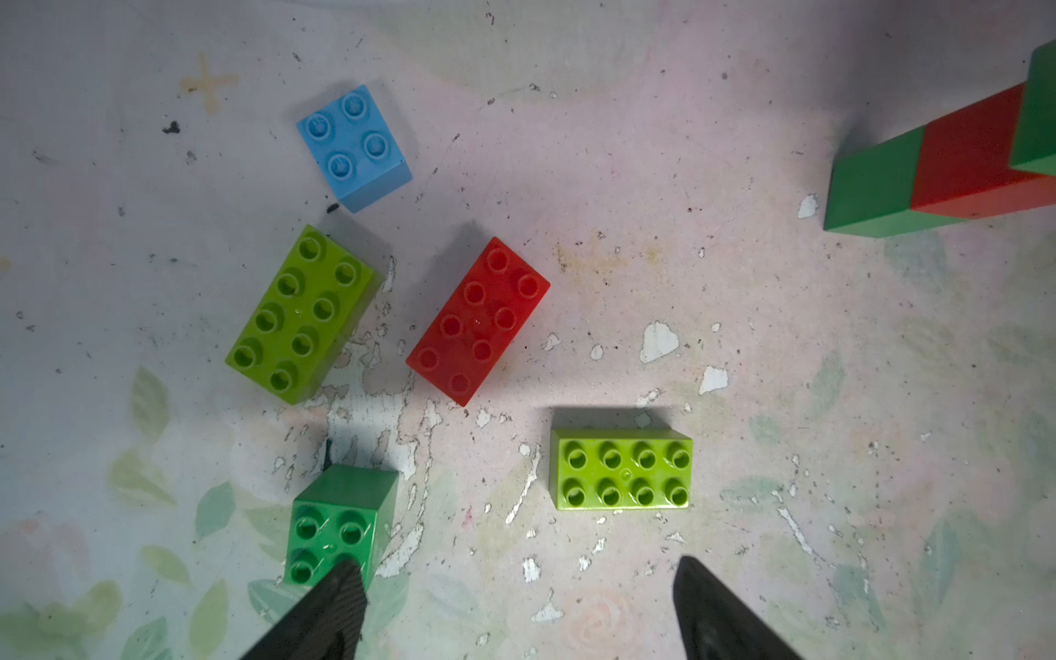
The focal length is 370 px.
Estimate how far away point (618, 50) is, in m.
0.172
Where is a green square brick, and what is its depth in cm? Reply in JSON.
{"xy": [342, 510], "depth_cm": 14.1}
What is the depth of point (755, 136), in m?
0.181
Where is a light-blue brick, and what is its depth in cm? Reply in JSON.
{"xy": [350, 141], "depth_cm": 14.9}
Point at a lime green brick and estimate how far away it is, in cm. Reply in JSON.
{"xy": [306, 317], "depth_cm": 15.2}
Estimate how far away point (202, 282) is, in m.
0.165
